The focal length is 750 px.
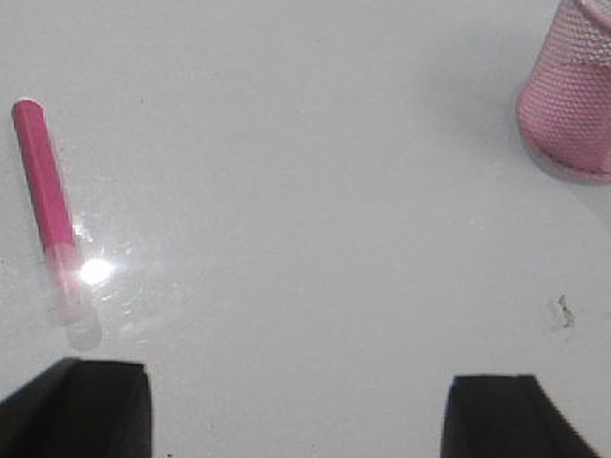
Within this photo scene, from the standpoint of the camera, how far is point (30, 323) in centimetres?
35.5

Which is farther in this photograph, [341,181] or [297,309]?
[341,181]

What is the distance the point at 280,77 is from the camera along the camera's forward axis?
439 millimetres

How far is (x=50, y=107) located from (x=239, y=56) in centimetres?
11.1

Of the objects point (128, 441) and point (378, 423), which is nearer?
point (128, 441)

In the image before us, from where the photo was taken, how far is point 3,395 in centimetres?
33.6

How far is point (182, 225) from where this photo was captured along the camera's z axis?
0.385 m

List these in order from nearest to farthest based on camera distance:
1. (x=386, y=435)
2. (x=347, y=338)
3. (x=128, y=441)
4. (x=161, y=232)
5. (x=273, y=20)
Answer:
(x=128, y=441) → (x=386, y=435) → (x=347, y=338) → (x=161, y=232) → (x=273, y=20)

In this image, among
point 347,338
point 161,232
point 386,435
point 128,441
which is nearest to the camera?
point 128,441

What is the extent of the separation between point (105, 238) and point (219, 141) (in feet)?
0.270

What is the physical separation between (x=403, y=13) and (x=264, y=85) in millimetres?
103

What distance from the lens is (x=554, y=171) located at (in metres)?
0.407

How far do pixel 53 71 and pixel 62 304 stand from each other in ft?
0.495

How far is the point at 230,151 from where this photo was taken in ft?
1.347

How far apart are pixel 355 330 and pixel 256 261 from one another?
0.199ft

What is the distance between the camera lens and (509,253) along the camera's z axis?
1.248 ft

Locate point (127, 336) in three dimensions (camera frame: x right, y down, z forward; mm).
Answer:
(-83, 50, 352)

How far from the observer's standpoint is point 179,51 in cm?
44.8

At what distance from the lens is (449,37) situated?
458 mm

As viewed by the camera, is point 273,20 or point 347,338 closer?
point 347,338

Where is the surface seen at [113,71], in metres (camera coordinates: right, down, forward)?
(-0.110, -0.090, 0.439)

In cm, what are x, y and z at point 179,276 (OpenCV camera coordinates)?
(-6.1, 2.3, 36.9)

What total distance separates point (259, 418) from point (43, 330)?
0.360 feet
